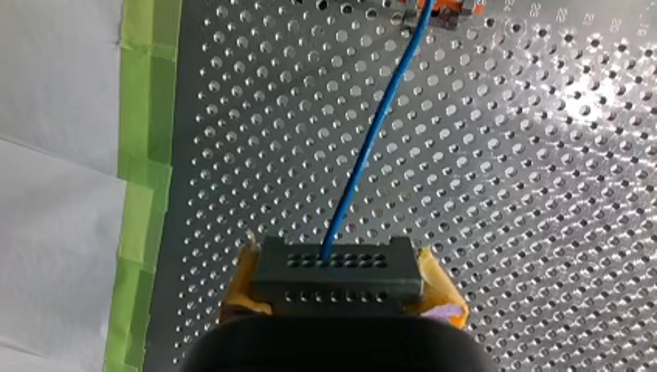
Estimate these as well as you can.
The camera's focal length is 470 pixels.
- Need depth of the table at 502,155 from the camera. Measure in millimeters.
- The table at 502,155 sits about 391 mm away.
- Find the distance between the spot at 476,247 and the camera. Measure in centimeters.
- Somewhere near 41.6 cm.
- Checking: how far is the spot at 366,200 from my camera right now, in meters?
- It's 0.417 m away.
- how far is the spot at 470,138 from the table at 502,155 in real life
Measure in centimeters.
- That's roughly 3.1 cm.
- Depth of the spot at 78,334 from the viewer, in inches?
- About 19.9 in.
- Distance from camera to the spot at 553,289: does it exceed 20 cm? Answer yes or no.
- yes
